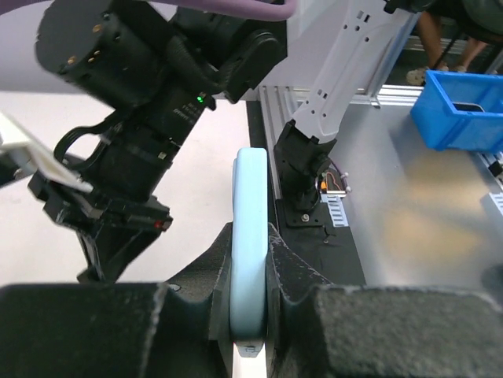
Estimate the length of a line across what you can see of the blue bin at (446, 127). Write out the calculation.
True span ≈ 18.1 cm
Opposite edges: (456, 148), (459, 73)
Apparent span = sqrt((459 - 456)^2 + (148 - 73)^2) = 75 px
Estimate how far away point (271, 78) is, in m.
0.773
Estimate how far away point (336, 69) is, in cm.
41.0
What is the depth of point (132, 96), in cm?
20.0
